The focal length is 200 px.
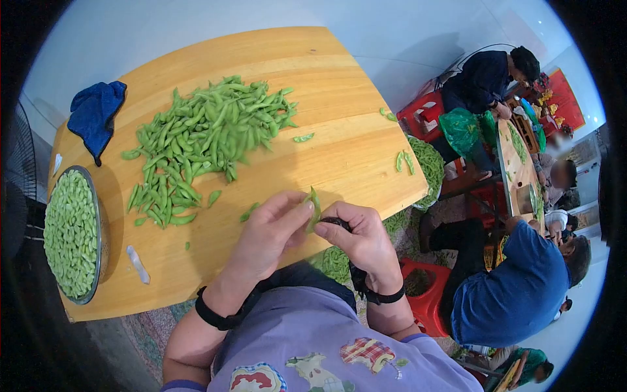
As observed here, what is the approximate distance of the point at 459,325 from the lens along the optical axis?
1.617 ft

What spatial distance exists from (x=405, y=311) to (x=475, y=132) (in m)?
1.157

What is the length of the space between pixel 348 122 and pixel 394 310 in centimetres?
35.8

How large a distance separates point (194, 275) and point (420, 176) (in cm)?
48.4

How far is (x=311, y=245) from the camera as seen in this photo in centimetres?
31.7

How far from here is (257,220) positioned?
21.9 centimetres

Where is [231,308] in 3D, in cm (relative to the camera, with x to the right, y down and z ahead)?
(-9.3, 13.4, 20.0)

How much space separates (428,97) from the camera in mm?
1149

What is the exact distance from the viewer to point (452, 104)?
100.9 centimetres

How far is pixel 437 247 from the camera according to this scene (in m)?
1.249

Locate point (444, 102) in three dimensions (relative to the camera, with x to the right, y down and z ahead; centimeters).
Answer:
(93.0, -64.2, 104.4)

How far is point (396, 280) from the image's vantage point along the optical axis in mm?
220

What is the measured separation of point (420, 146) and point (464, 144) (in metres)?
0.288

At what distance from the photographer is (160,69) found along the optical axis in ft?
1.019

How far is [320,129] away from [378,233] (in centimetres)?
23.6

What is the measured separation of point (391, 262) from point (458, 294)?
65.8cm

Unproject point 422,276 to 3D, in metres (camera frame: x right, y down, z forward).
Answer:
(0.764, 0.547, 1.120)

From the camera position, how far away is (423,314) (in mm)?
671
